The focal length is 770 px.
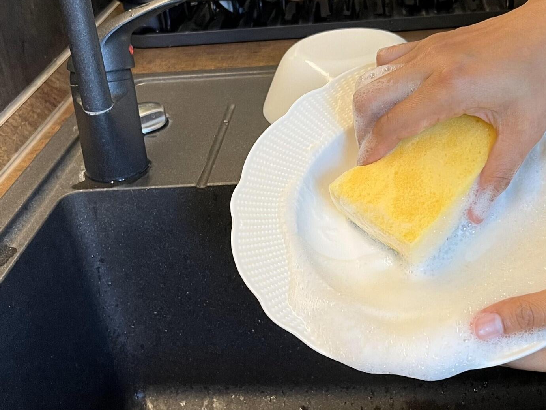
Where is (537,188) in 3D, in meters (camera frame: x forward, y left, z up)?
(0.61, -0.21, 0.01)

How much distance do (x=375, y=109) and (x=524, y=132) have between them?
0.12m

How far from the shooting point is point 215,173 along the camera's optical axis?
74cm

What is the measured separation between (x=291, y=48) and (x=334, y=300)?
36 centimetres

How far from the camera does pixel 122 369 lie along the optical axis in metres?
0.81

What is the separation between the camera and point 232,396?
0.80 meters

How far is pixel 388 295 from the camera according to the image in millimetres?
570

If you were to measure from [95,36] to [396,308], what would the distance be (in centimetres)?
35

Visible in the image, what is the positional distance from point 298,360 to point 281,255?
0.78ft

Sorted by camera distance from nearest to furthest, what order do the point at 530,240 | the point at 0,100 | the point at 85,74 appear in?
the point at 530,240, the point at 85,74, the point at 0,100

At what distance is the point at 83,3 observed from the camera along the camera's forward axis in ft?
2.16

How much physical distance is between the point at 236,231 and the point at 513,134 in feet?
0.74

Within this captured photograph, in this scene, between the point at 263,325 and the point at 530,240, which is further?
the point at 263,325

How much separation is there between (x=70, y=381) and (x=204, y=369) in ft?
0.46

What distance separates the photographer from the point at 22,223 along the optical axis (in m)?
0.71

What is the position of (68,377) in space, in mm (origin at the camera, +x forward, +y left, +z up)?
(721, 186, -158)

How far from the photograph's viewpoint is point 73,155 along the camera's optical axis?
799mm

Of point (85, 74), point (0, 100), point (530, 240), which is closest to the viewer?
point (530, 240)

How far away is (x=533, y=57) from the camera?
58 cm

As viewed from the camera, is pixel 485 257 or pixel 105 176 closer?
pixel 485 257

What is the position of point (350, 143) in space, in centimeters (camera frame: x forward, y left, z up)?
(67, -7, 5)

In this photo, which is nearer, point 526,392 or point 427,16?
point 526,392

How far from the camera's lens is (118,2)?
1.22 metres
